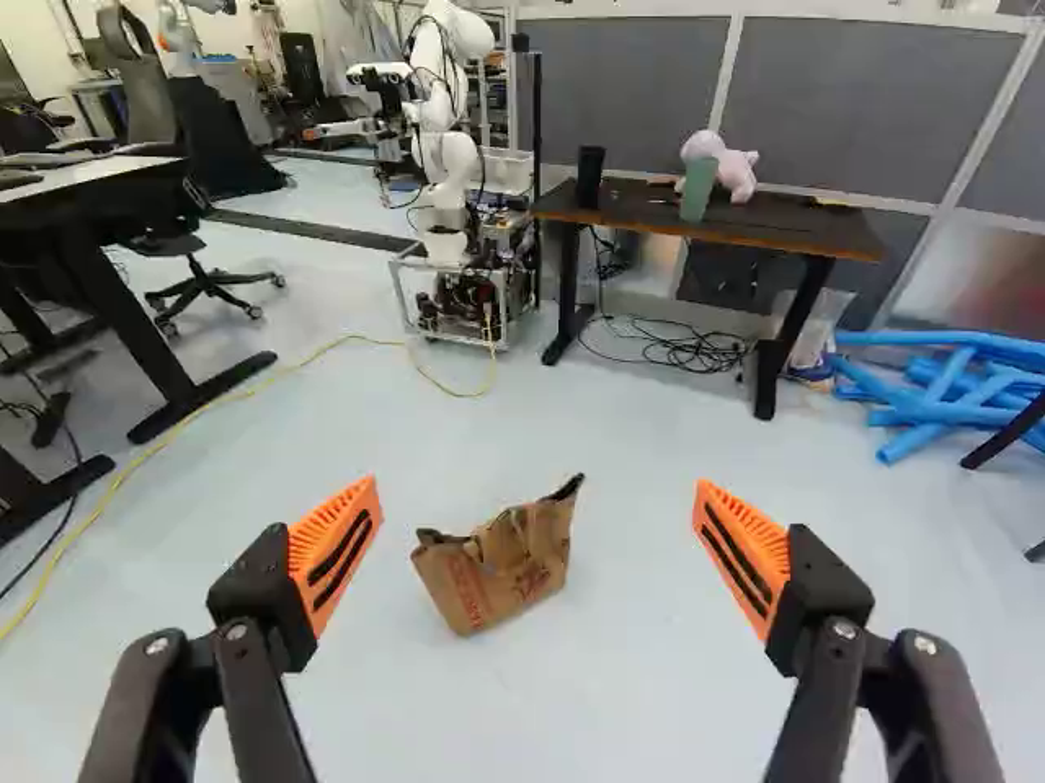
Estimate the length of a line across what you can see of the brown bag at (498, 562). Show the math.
Real size ≈ 32.3 cm
Edges: (426, 587), (568, 539)
Apparent size = √((568 - 426)² + (587 - 539)²) = 150 px
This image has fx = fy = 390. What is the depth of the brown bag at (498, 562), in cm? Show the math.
Depth = focal length · real size / apparent size = 390 · 32.3 / 150 = 84.0 cm
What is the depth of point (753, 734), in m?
0.751
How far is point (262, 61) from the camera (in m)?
5.338
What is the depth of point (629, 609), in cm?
92.8
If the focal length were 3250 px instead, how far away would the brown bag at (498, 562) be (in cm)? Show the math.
Depth = focal length · real size / apparent size = 3250 · 32.3 / 150 = 699.8 cm
